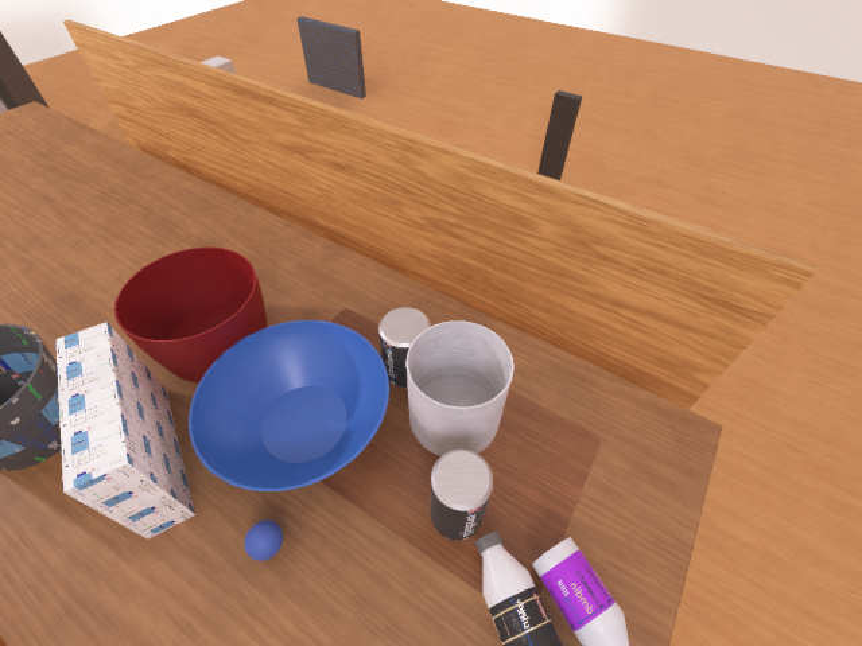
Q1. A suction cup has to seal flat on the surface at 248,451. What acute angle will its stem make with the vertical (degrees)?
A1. Roughly 45°.

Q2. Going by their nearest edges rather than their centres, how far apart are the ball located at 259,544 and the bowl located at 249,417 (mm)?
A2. Roughly 39 mm.

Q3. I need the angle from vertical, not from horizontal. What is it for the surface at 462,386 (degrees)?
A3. Roughly 90°.

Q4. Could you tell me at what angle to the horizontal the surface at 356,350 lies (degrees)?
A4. Roughly 57°.

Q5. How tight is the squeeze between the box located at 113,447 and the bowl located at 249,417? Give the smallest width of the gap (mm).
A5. Roughly 36 mm.

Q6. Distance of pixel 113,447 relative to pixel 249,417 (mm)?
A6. Roughly 194 mm.

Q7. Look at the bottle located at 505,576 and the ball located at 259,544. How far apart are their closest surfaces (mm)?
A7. Roughly 226 mm.

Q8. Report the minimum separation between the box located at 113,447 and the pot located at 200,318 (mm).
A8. Roughly 11 mm.

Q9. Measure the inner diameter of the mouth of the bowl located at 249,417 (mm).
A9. Roughly 247 mm.

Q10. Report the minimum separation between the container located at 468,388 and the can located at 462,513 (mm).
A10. Roughly 39 mm.

